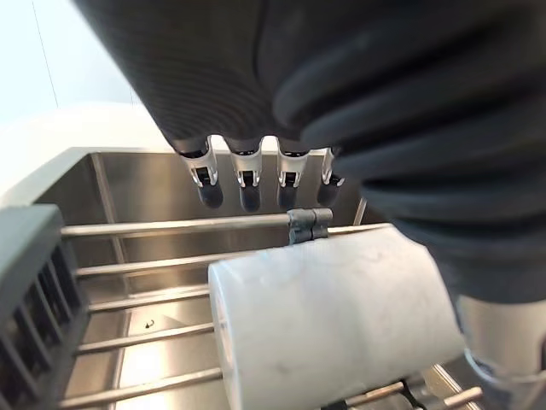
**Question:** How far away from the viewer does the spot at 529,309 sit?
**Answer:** 6.2 cm.

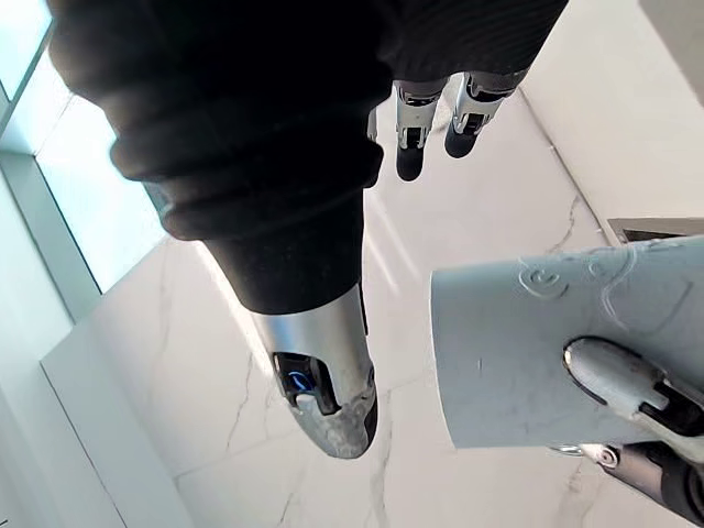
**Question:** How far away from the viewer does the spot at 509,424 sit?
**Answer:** 10.5 cm.

